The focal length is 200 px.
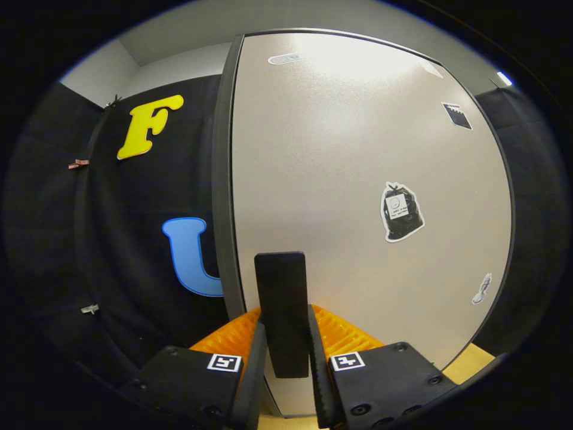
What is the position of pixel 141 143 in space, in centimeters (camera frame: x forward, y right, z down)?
(52.8, -53.2, -31.0)

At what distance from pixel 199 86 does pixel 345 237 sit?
2.830 feet

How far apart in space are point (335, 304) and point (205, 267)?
0.484 m

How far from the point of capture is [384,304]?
5.61 inches

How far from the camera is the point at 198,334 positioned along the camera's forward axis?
516mm

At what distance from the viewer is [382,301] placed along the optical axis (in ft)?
0.470

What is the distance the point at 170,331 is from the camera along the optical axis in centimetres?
50.4

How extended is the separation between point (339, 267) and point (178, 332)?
0.719 metres

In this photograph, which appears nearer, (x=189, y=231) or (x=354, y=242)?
(x=354, y=242)

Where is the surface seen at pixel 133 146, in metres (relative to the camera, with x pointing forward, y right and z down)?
(0.521, -0.570, -0.305)

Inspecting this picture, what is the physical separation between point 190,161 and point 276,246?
55.6cm

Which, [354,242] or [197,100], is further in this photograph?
[197,100]

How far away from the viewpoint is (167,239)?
529 millimetres

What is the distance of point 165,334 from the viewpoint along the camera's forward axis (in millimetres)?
499

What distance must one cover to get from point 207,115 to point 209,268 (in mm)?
595

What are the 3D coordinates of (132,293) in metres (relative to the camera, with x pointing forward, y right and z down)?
(0.483, -0.560, 0.316)

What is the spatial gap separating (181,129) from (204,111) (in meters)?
0.115

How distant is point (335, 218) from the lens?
0.499ft

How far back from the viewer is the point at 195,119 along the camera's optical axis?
568 mm

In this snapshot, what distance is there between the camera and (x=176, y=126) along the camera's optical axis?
55.4 centimetres

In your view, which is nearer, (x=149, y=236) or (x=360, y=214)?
(x=360, y=214)
